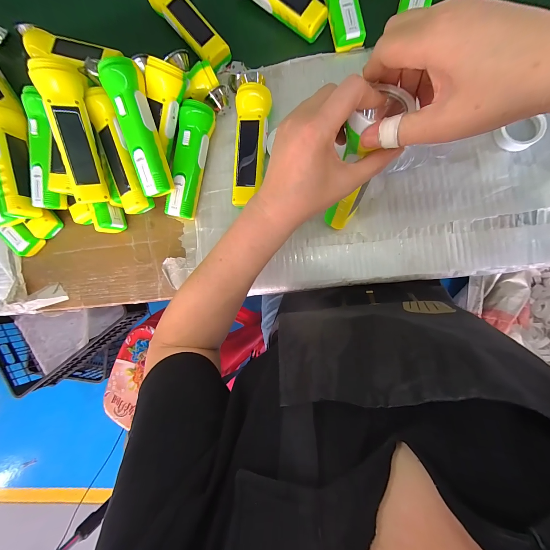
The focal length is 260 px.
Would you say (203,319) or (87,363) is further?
(87,363)

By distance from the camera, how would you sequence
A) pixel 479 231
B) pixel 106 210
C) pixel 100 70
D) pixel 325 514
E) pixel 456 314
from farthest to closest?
pixel 106 210 → pixel 479 231 → pixel 100 70 → pixel 456 314 → pixel 325 514

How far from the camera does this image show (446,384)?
15.0 cm

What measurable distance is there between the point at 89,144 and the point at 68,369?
989mm

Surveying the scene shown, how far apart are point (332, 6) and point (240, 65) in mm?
143

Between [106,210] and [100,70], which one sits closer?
[100,70]

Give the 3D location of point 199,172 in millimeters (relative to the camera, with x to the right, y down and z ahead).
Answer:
(-109, -148, 372)

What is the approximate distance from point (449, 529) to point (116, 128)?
476mm

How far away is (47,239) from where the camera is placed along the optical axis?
0.422m

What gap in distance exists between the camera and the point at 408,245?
35.1 centimetres

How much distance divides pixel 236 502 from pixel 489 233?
40.3 cm

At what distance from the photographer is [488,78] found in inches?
5.78

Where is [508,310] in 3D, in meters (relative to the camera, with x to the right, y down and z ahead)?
(0.612, 0.094, 0.676)

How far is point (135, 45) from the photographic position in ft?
1.349

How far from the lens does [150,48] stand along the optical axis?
40.9 centimetres

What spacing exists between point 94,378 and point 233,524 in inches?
47.03

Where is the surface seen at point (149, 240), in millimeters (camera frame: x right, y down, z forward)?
(-200, -55, 410)

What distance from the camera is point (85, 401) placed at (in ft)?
4.713

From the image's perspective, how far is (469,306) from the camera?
2.469 feet

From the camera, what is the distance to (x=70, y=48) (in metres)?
0.393

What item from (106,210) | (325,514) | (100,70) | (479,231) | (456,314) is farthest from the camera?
(106,210)

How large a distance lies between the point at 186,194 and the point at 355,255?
25.6 centimetres
